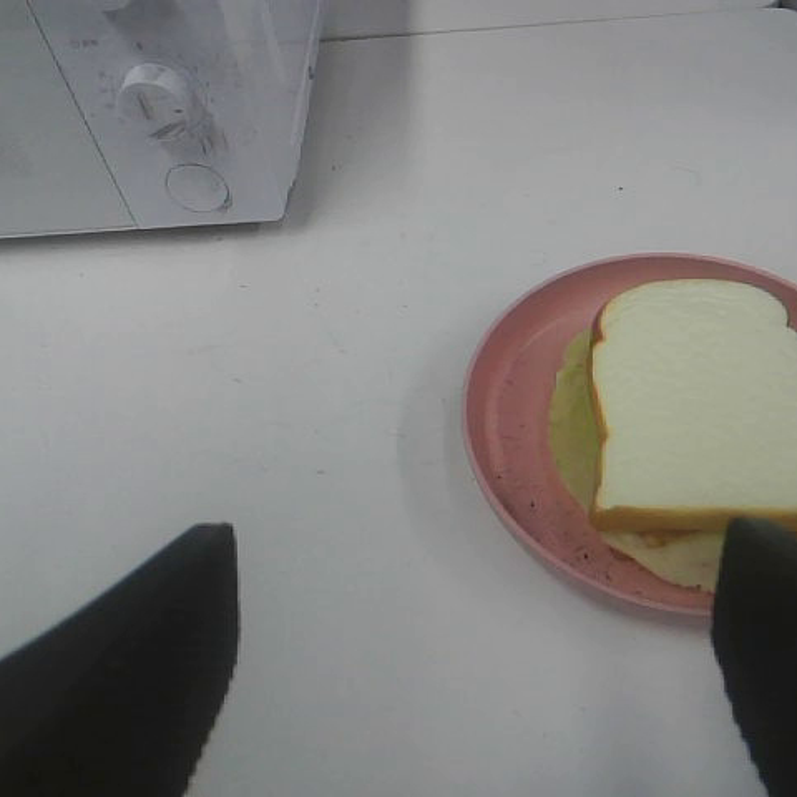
> Is the sandwich at (718, 407) left or right of the gripper, and by how much?
113 millimeters to the right
> What lateral offset do the fingertips have to make up to be aligned with the round pink plate at (510, 400)?
24 millimeters to the right
> If the hand keeps moving straight where it points, how far until the fingertips are level with the round pink plate at (510, 400)?
around 292 millimeters
> Tell me the distance from the viewpoint to the sandwich at (718, 407).
around 373 millimeters
